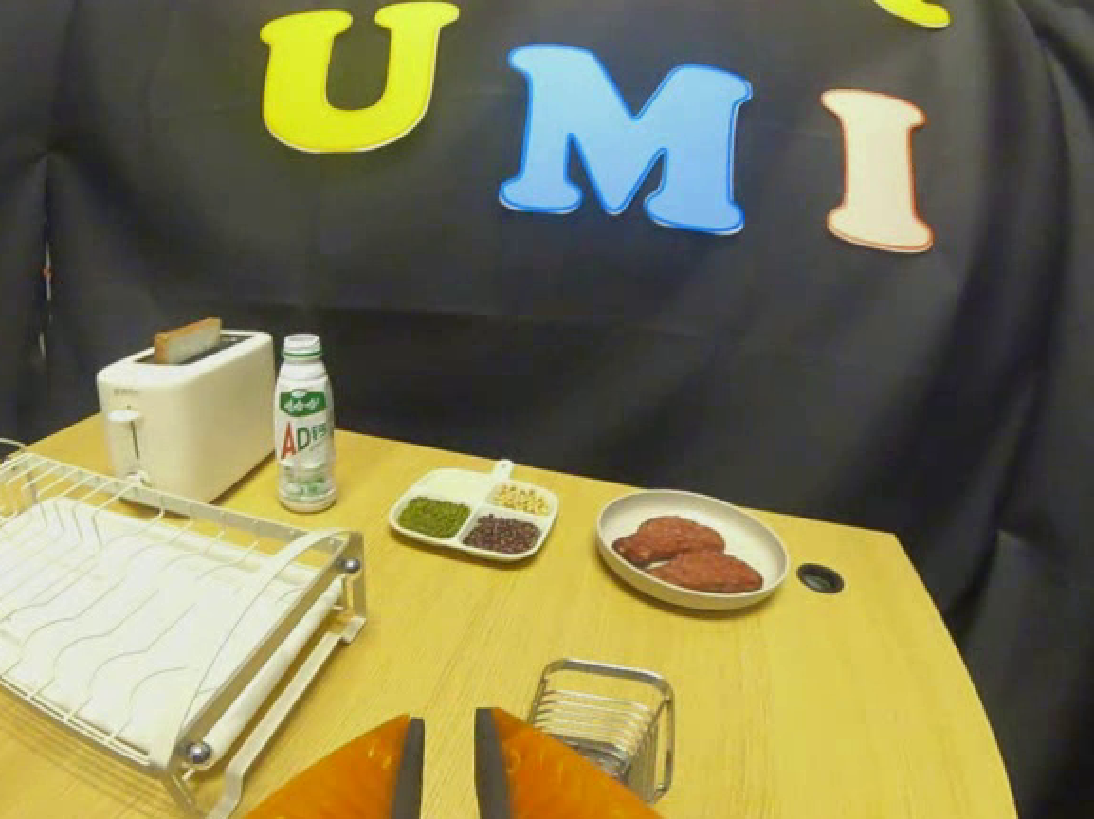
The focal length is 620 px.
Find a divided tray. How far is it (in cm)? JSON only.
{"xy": [474, 514], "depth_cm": 64.2}
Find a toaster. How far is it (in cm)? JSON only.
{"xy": [186, 414], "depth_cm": 55.3}
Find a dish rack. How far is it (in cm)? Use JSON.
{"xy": [101, 622], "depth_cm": 41.6}
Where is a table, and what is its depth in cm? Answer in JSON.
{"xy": [838, 755], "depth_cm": 33.9}
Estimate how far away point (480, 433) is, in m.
0.916
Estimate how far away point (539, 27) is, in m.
0.637
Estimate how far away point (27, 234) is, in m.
0.831
